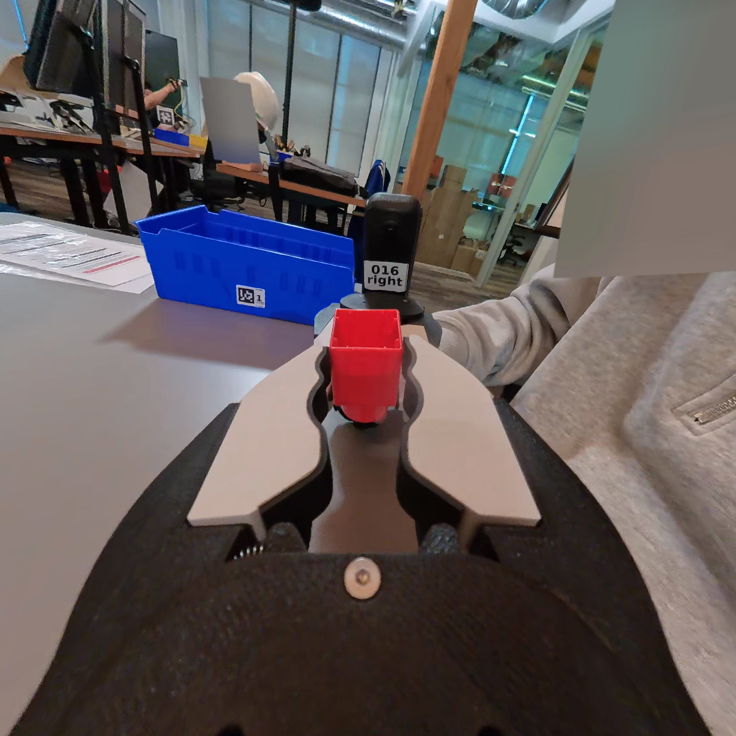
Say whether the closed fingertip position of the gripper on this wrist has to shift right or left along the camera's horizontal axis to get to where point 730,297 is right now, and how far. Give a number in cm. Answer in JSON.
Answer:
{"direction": "right", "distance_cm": 23.7}

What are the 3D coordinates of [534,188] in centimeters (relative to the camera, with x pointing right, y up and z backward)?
(208.4, 224.7, -386.4)

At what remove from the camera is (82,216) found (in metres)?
2.523

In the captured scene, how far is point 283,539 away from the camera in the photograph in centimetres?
5.8

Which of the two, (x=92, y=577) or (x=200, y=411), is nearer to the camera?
(x=92, y=577)

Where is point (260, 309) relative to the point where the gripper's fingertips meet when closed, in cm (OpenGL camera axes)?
(-16.0, 7.8, -31.8)

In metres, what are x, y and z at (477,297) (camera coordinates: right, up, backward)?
(1.256, 0.810, -3.556)

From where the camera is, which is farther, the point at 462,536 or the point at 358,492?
the point at 358,492

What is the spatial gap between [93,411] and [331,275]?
296 millimetres

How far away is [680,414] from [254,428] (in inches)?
10.88

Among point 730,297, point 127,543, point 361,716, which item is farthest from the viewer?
point 730,297

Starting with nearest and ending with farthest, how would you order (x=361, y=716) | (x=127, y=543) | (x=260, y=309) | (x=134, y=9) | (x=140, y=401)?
1. (x=361, y=716)
2. (x=127, y=543)
3. (x=140, y=401)
4. (x=260, y=309)
5. (x=134, y=9)

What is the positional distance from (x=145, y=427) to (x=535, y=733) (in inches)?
11.99

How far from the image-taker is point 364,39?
4.873 metres

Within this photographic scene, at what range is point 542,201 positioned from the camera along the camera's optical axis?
396.4 centimetres

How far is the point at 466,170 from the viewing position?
15.331 feet

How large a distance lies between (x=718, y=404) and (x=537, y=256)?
325.7 centimetres

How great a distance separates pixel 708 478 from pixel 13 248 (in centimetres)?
84.4

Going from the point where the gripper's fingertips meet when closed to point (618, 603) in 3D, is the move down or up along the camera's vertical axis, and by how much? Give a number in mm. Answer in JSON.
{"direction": "down", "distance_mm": 48}

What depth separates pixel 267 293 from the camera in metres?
0.446

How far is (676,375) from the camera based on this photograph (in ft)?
0.722

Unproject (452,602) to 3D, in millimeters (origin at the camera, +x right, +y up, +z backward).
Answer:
(13, -36, -47)

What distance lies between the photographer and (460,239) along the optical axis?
437.7 cm

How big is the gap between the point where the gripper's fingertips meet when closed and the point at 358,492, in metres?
0.156

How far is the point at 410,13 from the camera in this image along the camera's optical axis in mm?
4160

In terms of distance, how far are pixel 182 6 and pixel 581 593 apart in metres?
7.785

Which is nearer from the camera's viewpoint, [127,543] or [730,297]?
[127,543]
